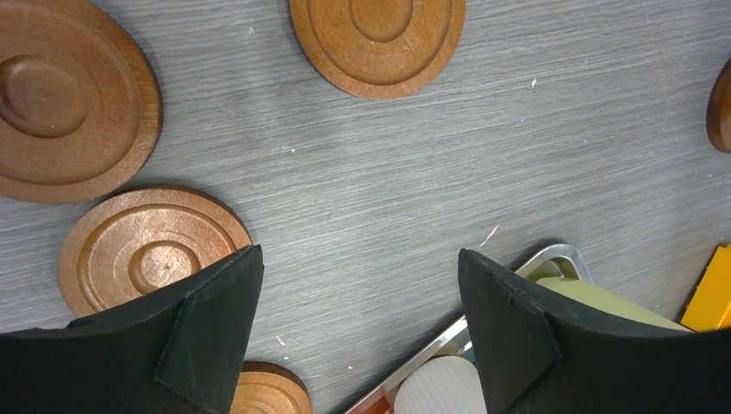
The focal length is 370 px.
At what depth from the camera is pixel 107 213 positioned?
0.21 metres

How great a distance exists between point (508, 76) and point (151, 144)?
0.24m

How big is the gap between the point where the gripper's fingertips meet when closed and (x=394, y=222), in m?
0.13

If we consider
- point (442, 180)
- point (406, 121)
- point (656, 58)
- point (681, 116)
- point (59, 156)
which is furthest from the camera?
point (681, 116)

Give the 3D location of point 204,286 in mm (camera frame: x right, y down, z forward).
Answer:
(-43, 20, 98)

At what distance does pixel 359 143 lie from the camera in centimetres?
25.2

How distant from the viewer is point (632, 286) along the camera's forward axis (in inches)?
15.38

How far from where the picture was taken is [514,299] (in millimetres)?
93

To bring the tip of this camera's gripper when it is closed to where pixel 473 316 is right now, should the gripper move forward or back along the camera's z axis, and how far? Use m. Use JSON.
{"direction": "back", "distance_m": 0.023}

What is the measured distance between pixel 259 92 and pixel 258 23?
38mm

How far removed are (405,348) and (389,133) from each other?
0.609 ft

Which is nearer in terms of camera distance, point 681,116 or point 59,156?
point 59,156

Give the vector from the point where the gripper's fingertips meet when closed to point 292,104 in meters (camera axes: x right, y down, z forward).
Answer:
(-0.043, -0.083, 0.082)

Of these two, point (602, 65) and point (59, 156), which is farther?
point (602, 65)

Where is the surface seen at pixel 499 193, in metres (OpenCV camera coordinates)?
(0.108, -0.013, 0.300)

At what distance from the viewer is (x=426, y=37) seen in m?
0.23

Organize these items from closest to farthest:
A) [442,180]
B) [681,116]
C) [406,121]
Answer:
[406,121], [442,180], [681,116]

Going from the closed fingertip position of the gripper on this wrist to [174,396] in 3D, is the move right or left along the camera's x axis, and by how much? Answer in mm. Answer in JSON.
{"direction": "left", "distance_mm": 39}

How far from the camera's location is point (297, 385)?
28.9 cm

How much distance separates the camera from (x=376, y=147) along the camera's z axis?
257mm

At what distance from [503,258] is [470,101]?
140 mm

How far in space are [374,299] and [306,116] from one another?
15.1 cm

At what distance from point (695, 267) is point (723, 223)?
0.06 meters

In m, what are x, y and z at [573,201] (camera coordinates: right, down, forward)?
(0.184, -0.007, 0.327)

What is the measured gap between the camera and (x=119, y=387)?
0.06m

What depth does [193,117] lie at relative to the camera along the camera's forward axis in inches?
8.55

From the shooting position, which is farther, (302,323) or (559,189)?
(559,189)
